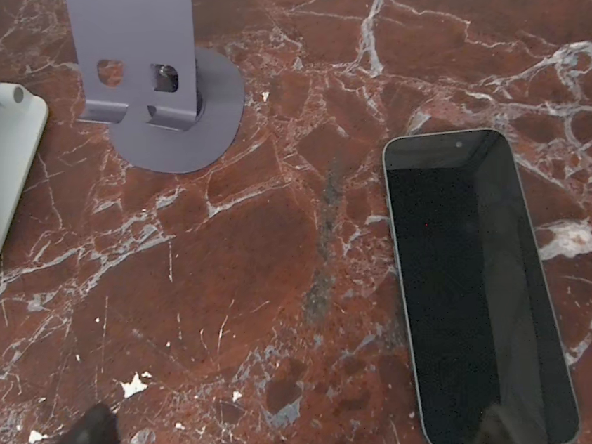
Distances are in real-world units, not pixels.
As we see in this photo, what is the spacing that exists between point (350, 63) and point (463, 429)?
0.20m

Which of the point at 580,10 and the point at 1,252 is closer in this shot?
the point at 1,252

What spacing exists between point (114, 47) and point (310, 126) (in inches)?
4.61

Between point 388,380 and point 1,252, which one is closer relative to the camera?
point 388,380

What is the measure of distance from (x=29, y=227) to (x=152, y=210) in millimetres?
71

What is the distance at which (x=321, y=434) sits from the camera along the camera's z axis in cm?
23.8

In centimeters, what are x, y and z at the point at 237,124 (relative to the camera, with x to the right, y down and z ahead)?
(-3.6, -5.6, 28.3)

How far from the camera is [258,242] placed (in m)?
0.26

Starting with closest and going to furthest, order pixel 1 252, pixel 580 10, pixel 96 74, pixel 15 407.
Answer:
1. pixel 96 74
2. pixel 15 407
3. pixel 1 252
4. pixel 580 10

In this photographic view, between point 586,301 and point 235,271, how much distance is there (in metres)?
0.18

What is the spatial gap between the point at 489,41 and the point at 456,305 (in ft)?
0.52

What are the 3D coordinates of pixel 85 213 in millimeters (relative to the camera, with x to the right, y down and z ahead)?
(-121, -6, 274)

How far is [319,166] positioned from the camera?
0.27m

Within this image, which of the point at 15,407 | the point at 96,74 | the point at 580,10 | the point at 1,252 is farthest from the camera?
the point at 580,10

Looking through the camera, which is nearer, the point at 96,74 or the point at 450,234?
the point at 96,74

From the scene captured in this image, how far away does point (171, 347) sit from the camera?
25.2cm

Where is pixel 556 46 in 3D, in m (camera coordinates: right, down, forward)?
(0.163, -0.104, 0.289)

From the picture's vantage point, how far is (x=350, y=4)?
0.30 m

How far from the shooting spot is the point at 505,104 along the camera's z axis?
11.02 inches

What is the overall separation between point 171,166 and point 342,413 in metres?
0.15

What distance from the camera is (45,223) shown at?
0.27 metres

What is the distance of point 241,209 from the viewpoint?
0.27 metres

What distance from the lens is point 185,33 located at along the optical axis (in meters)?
0.21
